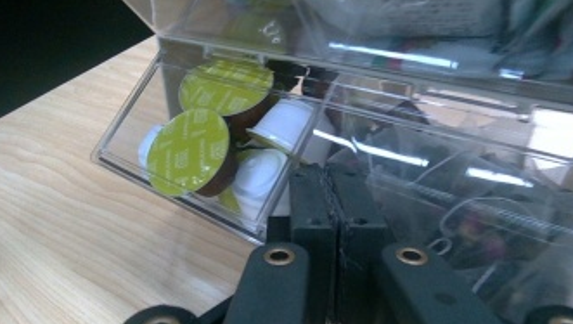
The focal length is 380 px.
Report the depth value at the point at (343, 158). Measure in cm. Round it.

21cm

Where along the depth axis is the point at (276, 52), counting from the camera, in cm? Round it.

21cm

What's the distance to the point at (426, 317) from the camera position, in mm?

55mm

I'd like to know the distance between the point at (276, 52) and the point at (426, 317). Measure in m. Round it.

0.18m

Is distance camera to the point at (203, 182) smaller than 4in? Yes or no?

no

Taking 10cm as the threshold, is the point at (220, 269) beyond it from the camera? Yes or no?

yes

